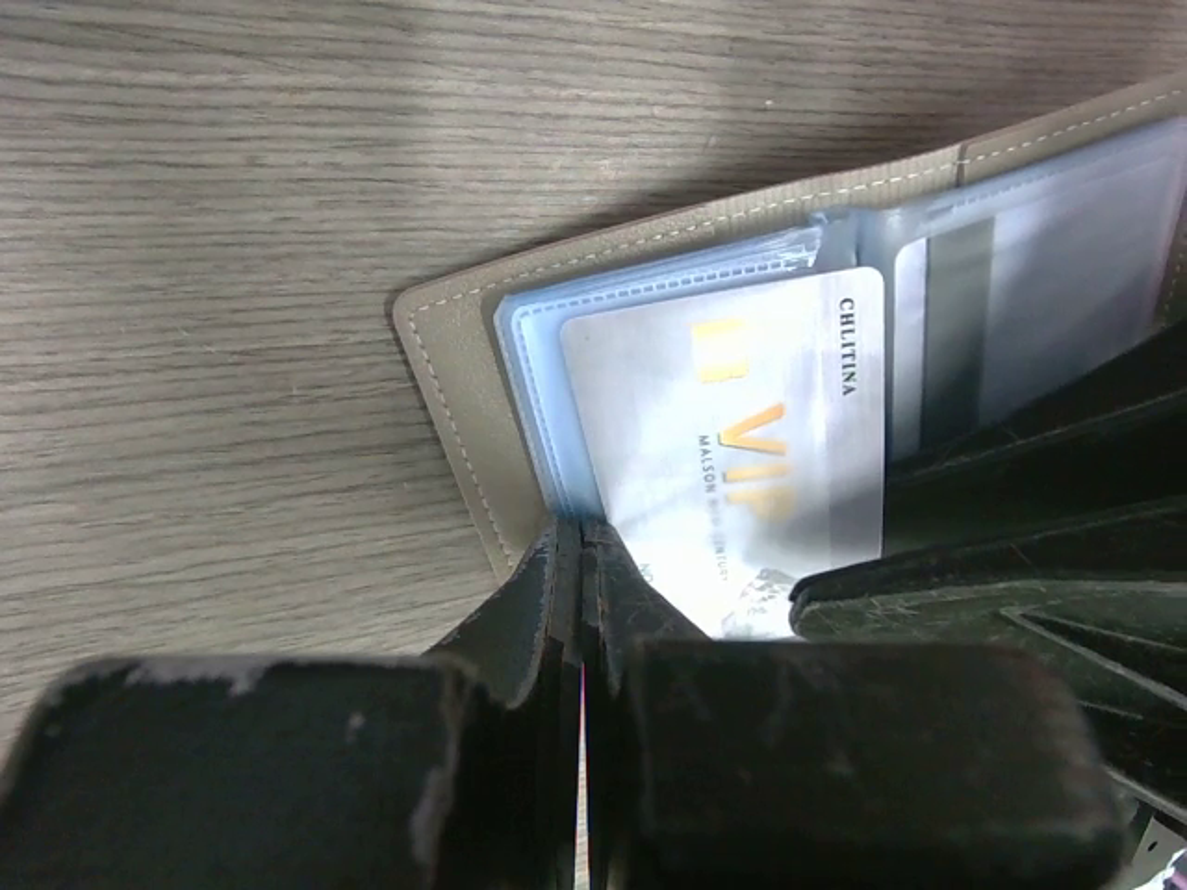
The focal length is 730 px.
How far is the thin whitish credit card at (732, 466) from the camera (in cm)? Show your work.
Real span: about 5.5 cm
Opposite edges: (600, 489), (883, 441)
Span in the image = sqrt((883 - 600)^2 + (489 - 441)^2) = 287 px
Depth = focal length * real span / span in the image = 730 * 5.5 / 287 = 14.0 cm
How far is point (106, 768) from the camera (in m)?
0.030
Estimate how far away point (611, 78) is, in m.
0.124
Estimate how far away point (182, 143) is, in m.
0.105
